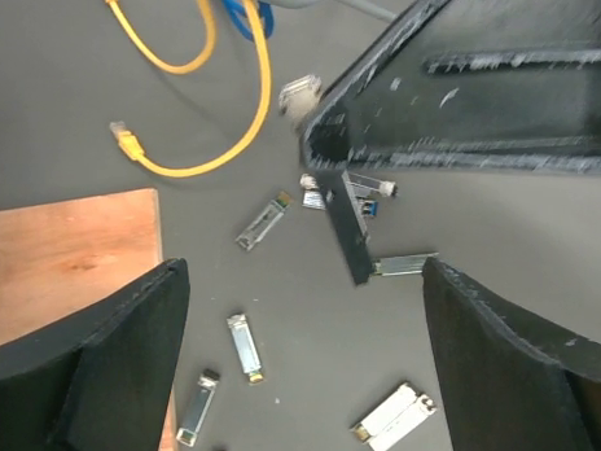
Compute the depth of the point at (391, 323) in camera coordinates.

401 mm.

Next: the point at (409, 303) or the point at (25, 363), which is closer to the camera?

The point at (25, 363).

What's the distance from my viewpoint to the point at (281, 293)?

412 mm.

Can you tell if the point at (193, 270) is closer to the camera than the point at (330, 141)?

No.

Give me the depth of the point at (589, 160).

111 mm.

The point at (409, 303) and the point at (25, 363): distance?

352 mm.

